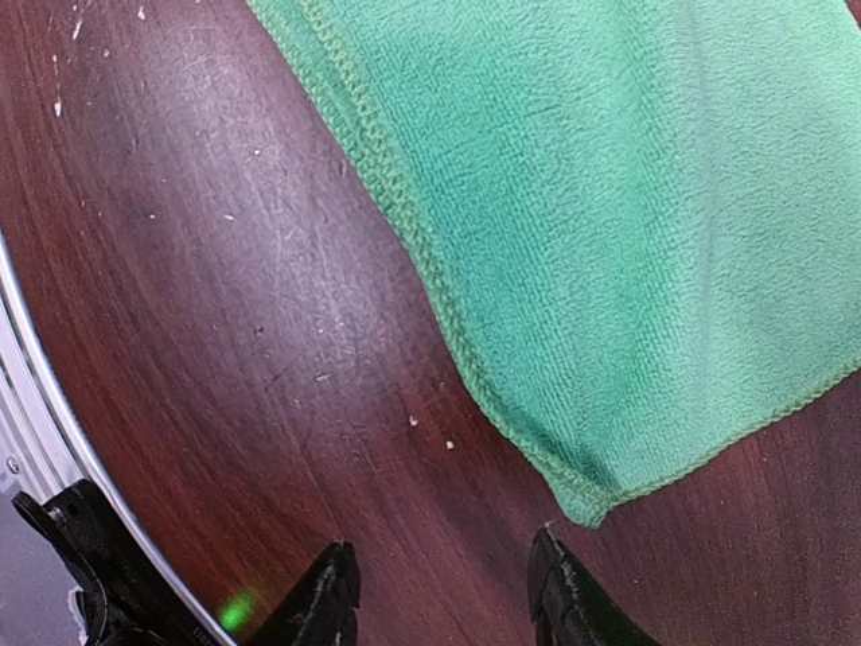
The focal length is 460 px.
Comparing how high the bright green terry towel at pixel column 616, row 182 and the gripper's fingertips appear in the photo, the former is higher.
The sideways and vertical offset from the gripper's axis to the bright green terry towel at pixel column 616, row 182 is 41 millimeters to the right and 77 millimeters up.
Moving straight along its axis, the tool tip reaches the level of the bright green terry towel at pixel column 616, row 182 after 42 millimeters.
